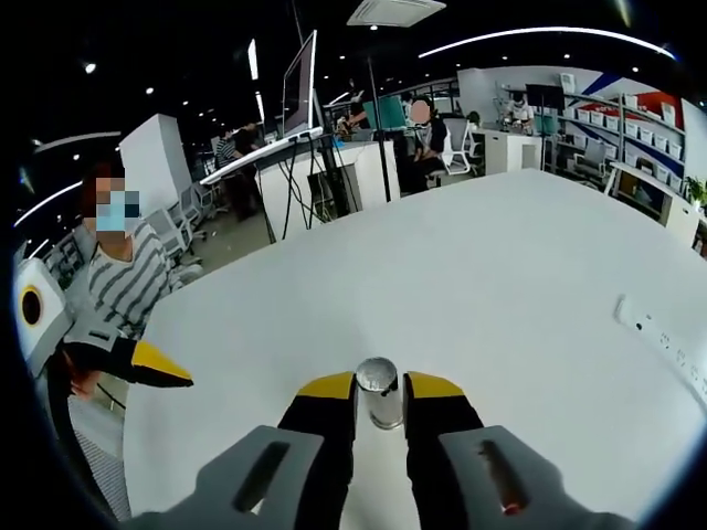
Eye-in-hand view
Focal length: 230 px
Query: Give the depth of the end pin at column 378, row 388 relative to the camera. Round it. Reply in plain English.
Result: In camera coordinates, the end pin at column 378, row 388 has a depth of 10 cm.
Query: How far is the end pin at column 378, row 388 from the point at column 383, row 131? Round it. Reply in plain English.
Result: The end pin at column 378, row 388 and the point at column 383, row 131 sit about 172 cm from each other.
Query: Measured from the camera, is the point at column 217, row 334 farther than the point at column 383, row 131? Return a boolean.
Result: False
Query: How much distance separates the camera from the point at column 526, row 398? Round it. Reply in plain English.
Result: The distance from the camera to the point at column 526, row 398 comes out to 12 cm.
